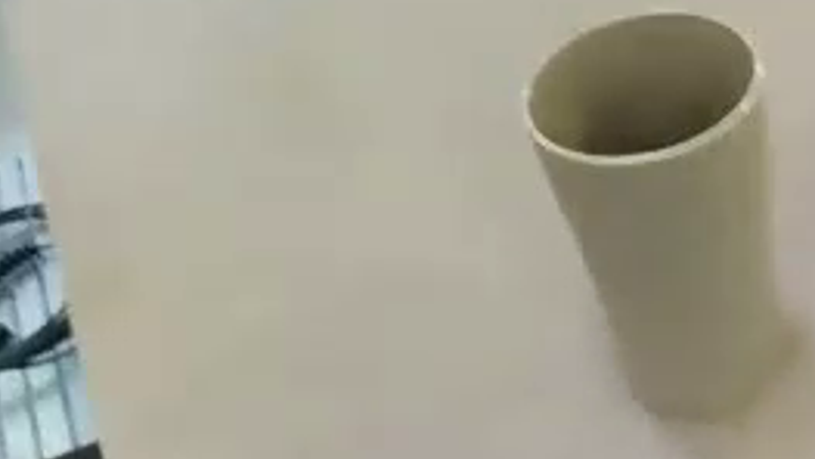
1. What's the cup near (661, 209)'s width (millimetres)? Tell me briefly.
Best guess: 73 mm.
